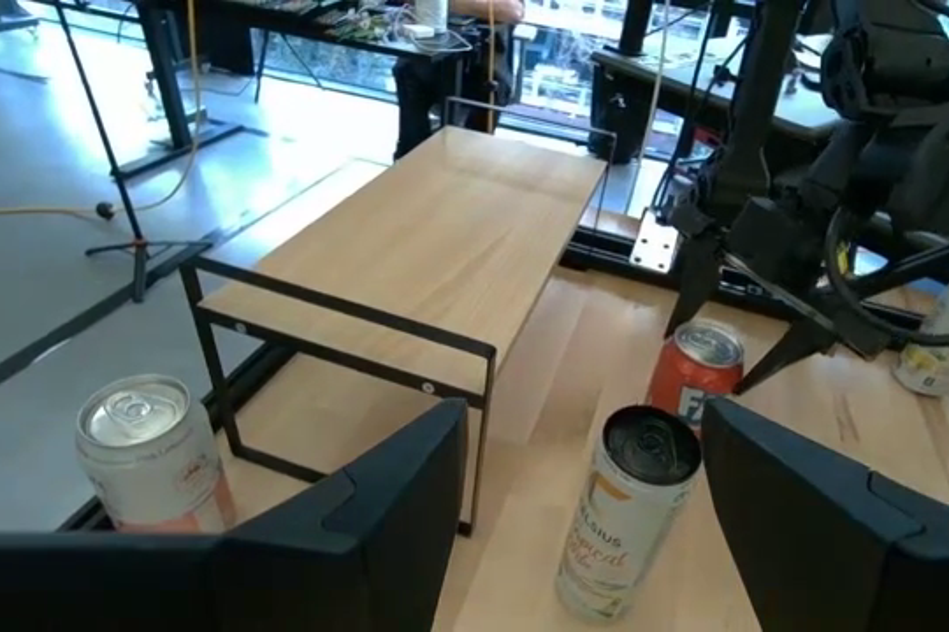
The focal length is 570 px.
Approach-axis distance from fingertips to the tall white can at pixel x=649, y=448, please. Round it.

17 centimeters.

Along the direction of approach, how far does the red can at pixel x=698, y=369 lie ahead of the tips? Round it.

30 centimeters.

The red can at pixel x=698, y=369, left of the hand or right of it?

Right.

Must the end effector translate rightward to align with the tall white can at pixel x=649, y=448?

Yes.

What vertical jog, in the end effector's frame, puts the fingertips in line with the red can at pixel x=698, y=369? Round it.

Down 13 centimeters.

